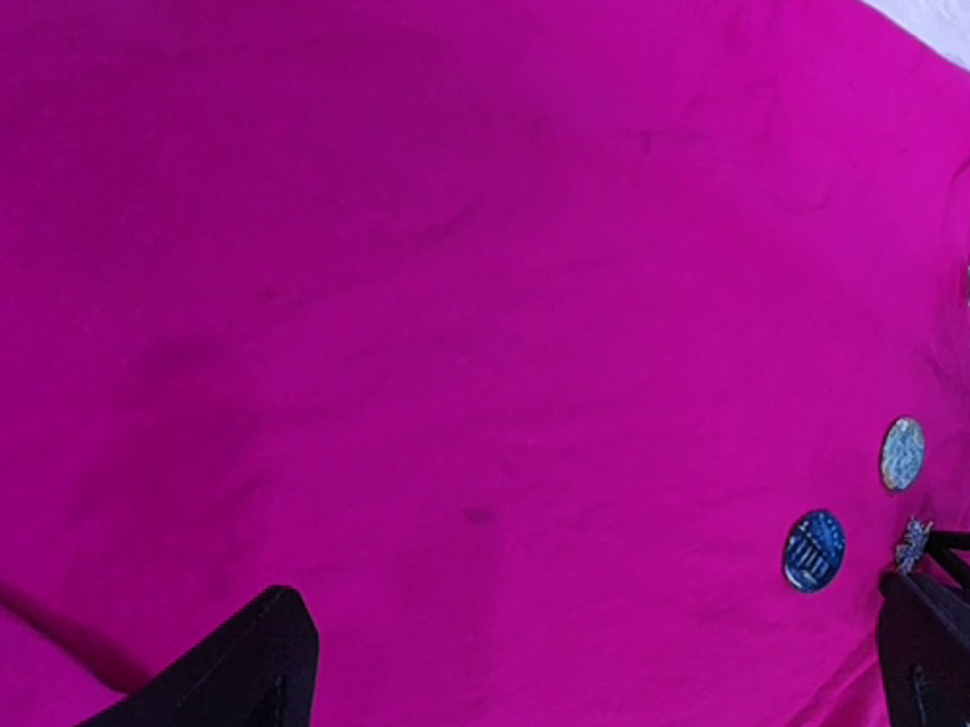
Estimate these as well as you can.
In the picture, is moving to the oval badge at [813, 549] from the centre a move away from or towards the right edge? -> Towards.
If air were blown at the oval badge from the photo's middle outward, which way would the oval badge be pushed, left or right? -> Right.
